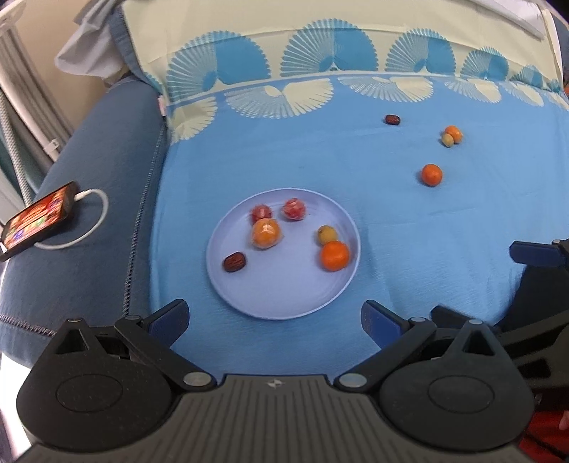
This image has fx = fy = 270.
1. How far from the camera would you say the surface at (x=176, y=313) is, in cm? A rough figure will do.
Estimated at 12 cm.
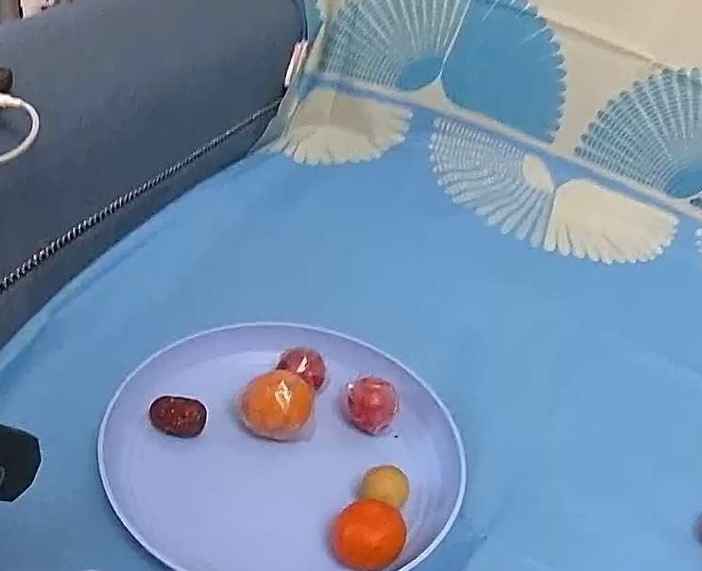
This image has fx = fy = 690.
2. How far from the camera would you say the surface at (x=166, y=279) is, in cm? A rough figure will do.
Estimated at 51 cm.
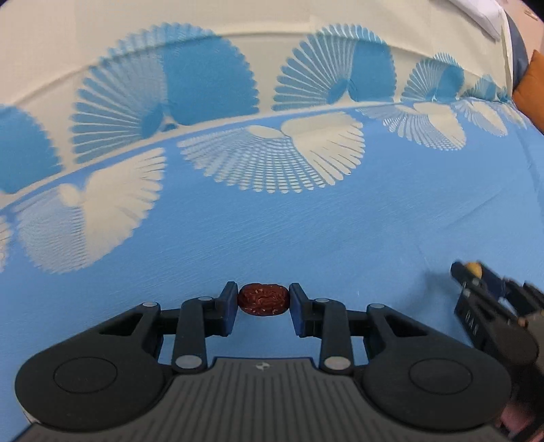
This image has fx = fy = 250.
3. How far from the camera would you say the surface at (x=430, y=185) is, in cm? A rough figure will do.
Estimated at 30 cm.
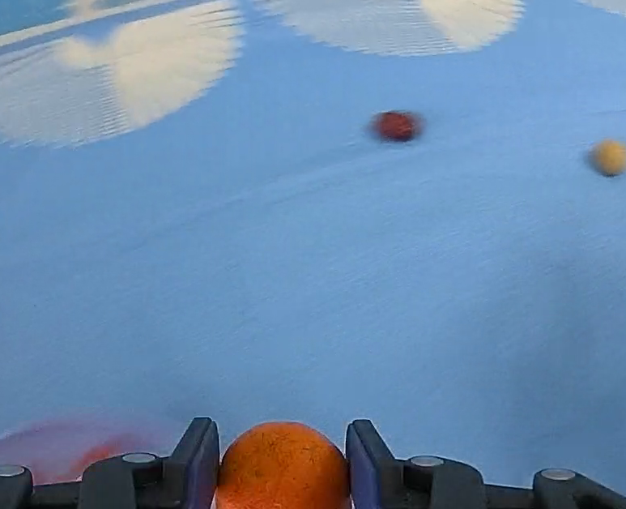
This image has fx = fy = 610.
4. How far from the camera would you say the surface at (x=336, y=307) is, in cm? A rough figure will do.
Estimated at 36 cm.
